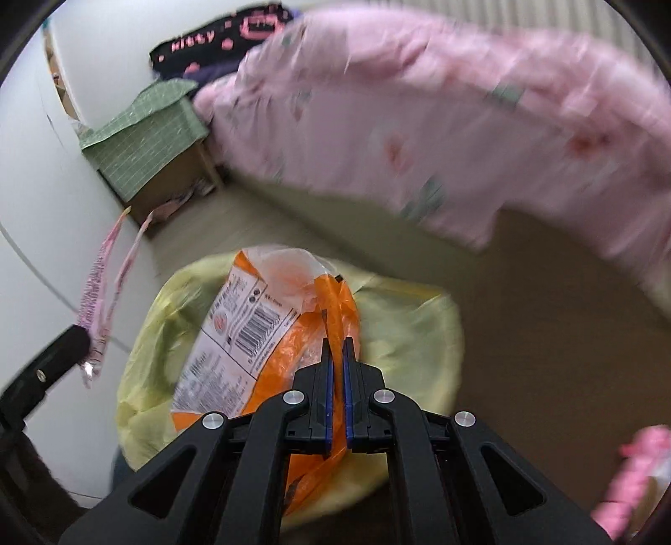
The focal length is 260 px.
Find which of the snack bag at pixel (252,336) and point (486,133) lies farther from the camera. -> point (486,133)
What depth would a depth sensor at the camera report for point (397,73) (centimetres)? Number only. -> 28.4
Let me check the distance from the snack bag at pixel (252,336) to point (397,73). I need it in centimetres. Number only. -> 39.3
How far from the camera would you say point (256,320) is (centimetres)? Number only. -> 14.4
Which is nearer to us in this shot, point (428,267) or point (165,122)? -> point (428,267)
